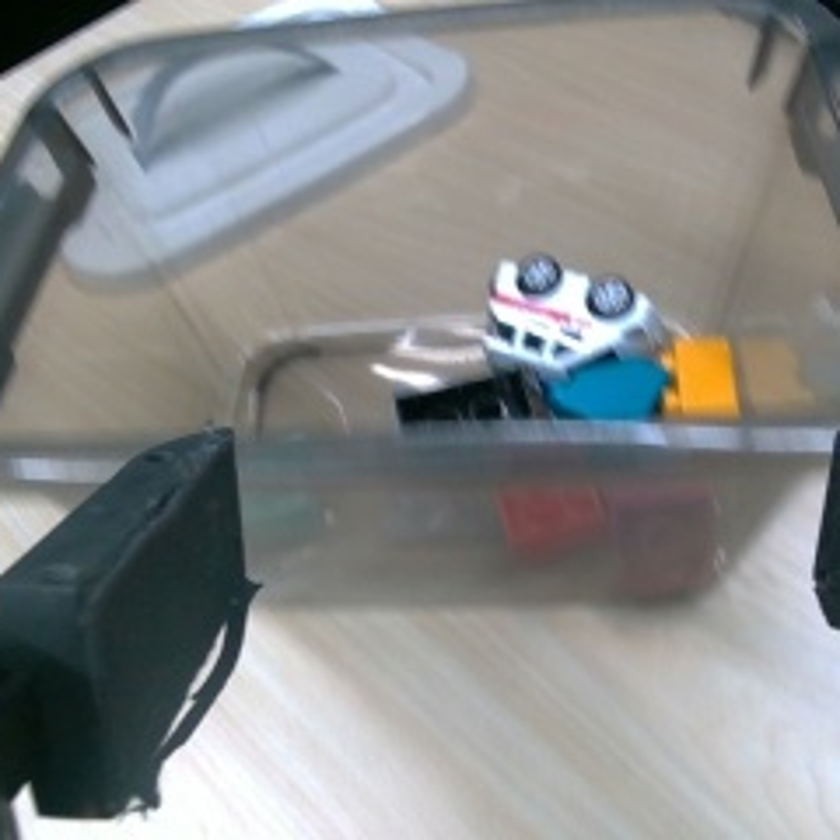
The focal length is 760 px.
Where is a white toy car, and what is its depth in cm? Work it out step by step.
Pixel: (572, 316)
Edges: (492, 309), (662, 330)
Apparent size = √((662 - 492)² + (330 - 309)²) = 171 px
Real size ≈ 6.1 cm
Depth = focal length × real size / apparent size = 760 × 6.1 / 171 = 27.1 cm
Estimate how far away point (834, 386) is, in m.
0.186
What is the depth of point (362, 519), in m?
0.199
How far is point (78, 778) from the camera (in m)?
0.066
